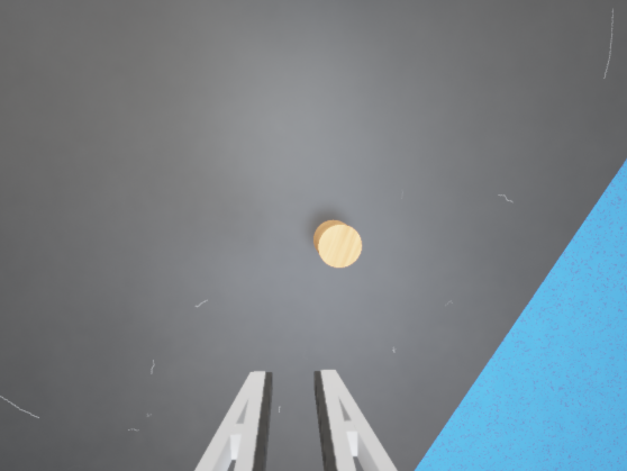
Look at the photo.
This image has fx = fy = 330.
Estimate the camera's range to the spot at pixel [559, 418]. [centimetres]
From the lens, the spot at pixel [559, 418] is about 135.2 centimetres away.
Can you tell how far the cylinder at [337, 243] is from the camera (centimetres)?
Measured from the camera, the cylinder at [337, 243] is 17.9 centimetres away.
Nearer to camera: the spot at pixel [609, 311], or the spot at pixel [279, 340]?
From the camera's viewpoint, the closer of the spot at pixel [609, 311] and the spot at pixel [279, 340] is the spot at pixel [279, 340].
